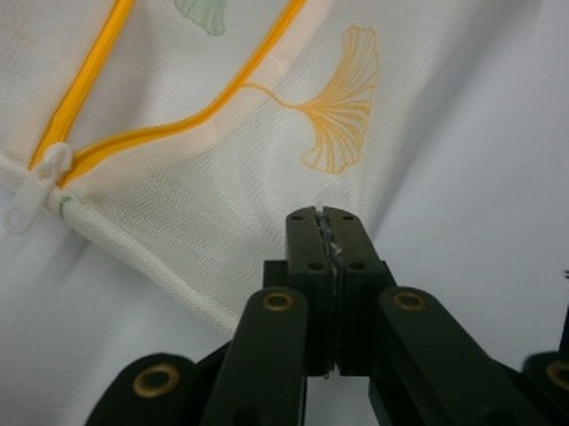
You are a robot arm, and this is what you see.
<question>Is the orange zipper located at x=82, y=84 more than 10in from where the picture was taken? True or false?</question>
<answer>false</answer>
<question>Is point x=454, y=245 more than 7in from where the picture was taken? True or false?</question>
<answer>false</answer>
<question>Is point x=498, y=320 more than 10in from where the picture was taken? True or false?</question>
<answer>false</answer>
